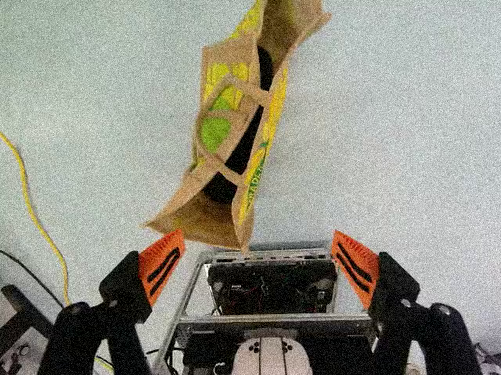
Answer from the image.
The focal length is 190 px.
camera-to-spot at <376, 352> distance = 8 centimetres
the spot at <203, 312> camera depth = 97 centimetres
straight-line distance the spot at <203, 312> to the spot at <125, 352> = 106 centimetres
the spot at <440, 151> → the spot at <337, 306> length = 76 centimetres
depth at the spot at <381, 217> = 71 centimetres
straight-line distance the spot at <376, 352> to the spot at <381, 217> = 75 centimetres
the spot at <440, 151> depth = 60 centimetres
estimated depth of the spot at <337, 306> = 89 centimetres
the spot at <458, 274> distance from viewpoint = 82 centimetres
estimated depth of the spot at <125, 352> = 8 centimetres
